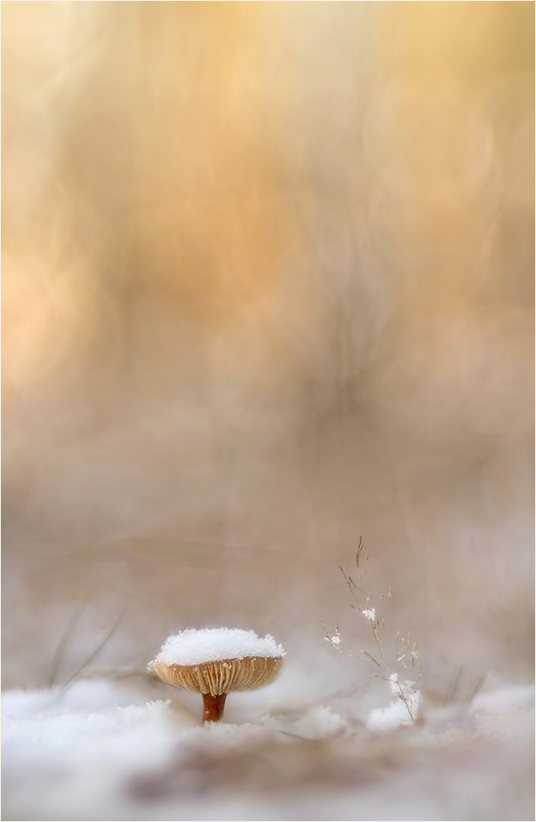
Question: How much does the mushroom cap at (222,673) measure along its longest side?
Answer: 1.3 in

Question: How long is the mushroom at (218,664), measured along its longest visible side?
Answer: 1.5 in

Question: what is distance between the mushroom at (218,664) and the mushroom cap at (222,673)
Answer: 0.2 in

